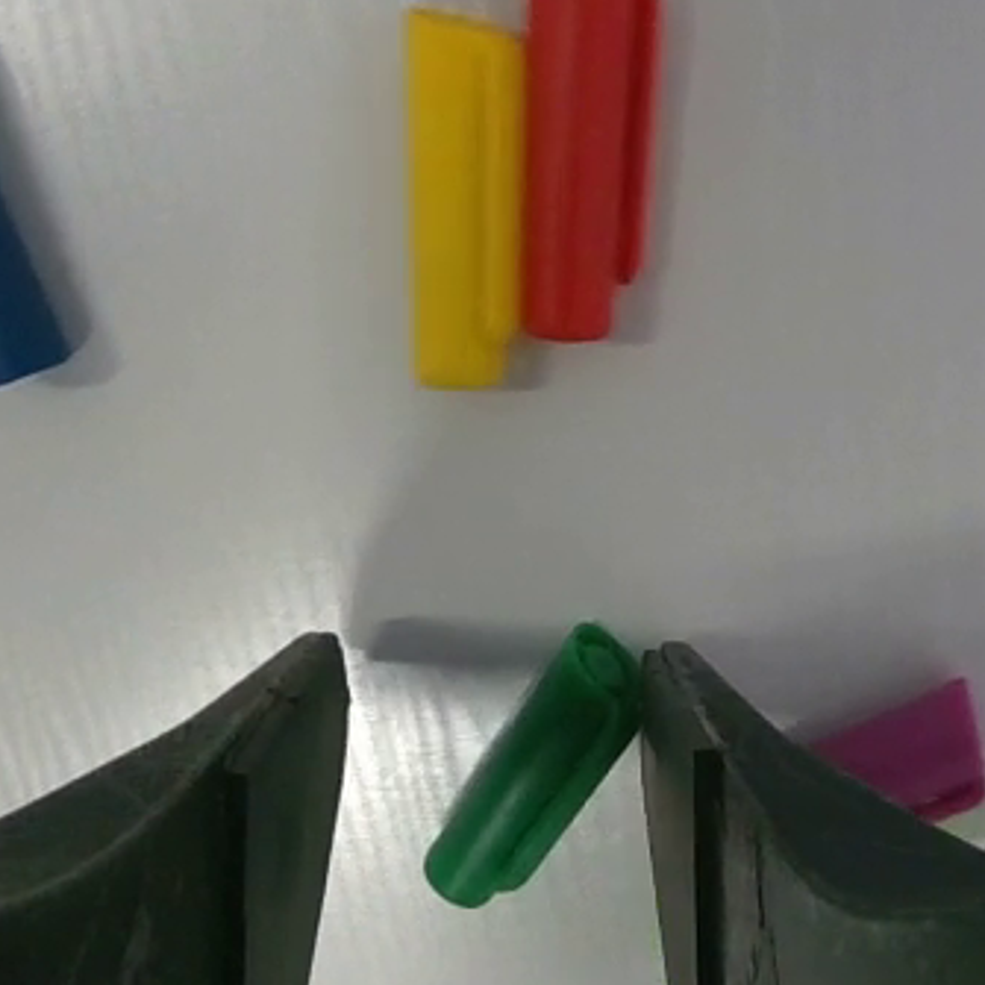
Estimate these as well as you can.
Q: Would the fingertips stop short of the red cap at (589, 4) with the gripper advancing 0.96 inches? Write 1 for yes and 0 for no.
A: 1
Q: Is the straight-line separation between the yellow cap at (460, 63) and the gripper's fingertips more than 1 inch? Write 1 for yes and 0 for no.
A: 1
